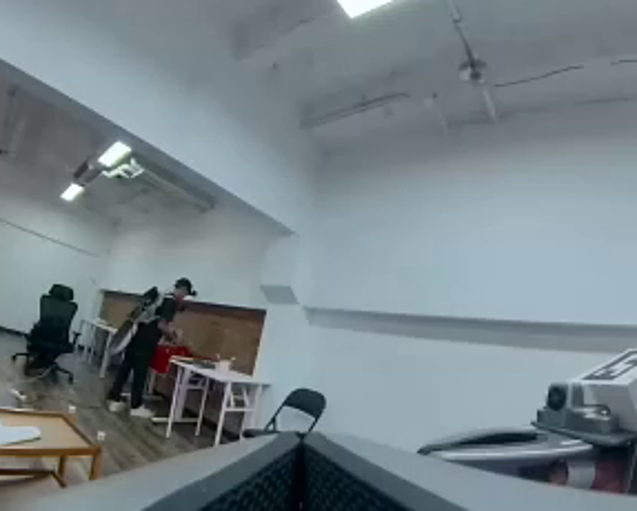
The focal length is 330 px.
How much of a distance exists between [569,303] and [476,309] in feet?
1.955

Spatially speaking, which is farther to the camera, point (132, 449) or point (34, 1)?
point (132, 449)

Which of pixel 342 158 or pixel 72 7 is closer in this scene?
pixel 72 7

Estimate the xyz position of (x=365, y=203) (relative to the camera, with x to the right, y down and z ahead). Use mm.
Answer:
(410, -460, 2915)

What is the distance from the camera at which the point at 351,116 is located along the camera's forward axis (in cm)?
291.6

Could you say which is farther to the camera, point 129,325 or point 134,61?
point 129,325

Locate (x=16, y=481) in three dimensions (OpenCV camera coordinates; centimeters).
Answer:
(-98.6, 74.2, 71.5)

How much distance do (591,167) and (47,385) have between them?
542.2cm

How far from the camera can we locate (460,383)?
213.0cm

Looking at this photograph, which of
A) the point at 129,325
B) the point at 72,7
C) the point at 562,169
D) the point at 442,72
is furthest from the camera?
the point at 129,325

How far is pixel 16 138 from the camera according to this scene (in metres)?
4.251

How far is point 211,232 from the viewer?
4.307m

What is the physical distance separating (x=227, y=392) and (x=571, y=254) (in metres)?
2.633

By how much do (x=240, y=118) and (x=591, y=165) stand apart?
2624 mm

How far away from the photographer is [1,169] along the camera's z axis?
14.827ft

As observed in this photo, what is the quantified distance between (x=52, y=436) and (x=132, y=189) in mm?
5181

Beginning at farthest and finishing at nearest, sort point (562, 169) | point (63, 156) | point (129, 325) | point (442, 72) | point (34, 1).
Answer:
point (63, 156), point (129, 325), point (442, 72), point (562, 169), point (34, 1)

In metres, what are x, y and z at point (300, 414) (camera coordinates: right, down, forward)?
(-0.138, 1.343, 2.643)

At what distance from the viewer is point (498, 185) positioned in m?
2.315

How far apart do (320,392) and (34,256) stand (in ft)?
19.236

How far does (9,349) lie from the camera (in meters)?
3.711

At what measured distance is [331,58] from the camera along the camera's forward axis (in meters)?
2.497

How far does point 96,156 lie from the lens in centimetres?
367.2
